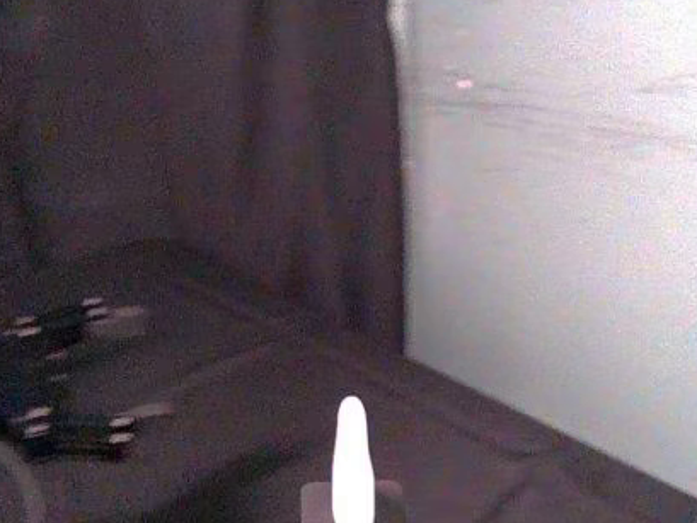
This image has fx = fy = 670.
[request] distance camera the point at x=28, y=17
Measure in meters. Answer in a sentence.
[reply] Seen from the camera, the point at x=28, y=17 lies at a depth of 0.714m.
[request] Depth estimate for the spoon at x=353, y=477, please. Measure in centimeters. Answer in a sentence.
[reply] The estimated depth of the spoon at x=353, y=477 from the camera is 14.9cm.
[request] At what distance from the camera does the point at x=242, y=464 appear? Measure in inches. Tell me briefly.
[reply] From the lens, the point at x=242, y=464 is about 18.5in away.
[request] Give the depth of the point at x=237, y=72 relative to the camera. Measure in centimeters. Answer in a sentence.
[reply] The camera sees the point at x=237, y=72 at a depth of 83.6cm.
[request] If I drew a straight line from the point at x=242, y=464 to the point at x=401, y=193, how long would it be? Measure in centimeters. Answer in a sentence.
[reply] In the real scene, the point at x=242, y=464 and the point at x=401, y=193 are separated by 52.5cm, point to point.
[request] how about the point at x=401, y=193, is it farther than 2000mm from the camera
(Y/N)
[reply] N
